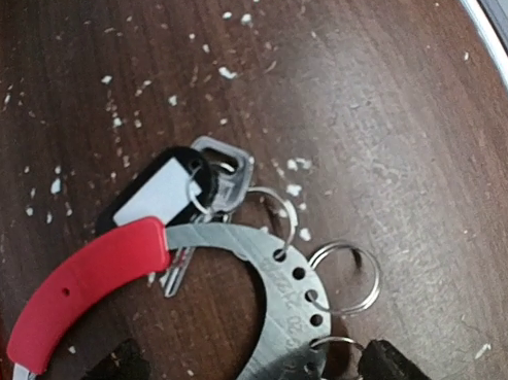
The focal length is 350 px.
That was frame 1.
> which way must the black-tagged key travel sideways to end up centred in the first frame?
right
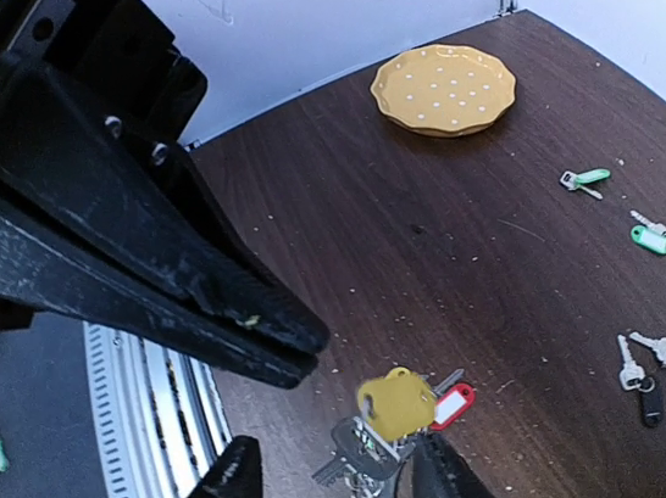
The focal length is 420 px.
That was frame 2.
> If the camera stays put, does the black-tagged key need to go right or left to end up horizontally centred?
left
